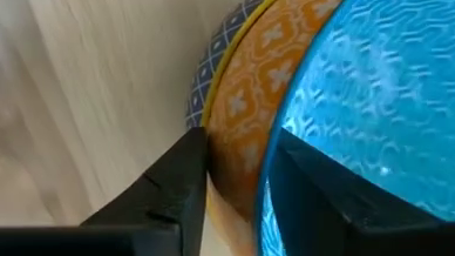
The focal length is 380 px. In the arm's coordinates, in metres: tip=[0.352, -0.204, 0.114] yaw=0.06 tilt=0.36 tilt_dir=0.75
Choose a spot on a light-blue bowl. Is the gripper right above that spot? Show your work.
Light-blue bowl: pixel (399, 96)
Where the gripper would land: (191, 106)
Error right in the picture ≈ 0.077 m
Error up in the picture ≈ 0.007 m
Picture right, in the arm's axes = (cos(yaw), sin(yaw)) = (cos(0.06), sin(0.06)) = (0.998, 0.060)
Picture up, in the arm's axes = (-sin(yaw), cos(yaw)) = (-0.060, 0.998)
Move = error right × picture right + error up × picture up = 0.077 × (0.998, 0.060) + 0.007 × (-0.060, 0.998) = (0.076, 0.012) m
Goal = tip + move = (0.352, -0.204) + (0.076, 0.012) = (0.428, -0.192) m
Length of the move = √(0.076² + 0.012²) = 0.077 m
Lined up (within 0.02 m)? 0.077 ≥ 0.02, so no
